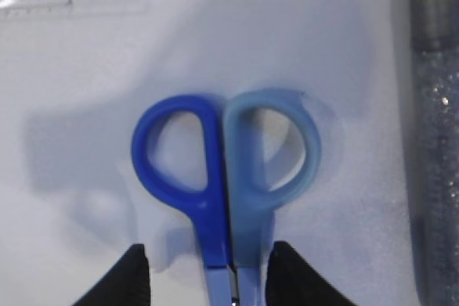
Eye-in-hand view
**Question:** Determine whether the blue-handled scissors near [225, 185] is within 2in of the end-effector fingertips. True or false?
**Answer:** True.

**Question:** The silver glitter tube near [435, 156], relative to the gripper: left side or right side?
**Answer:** Right.

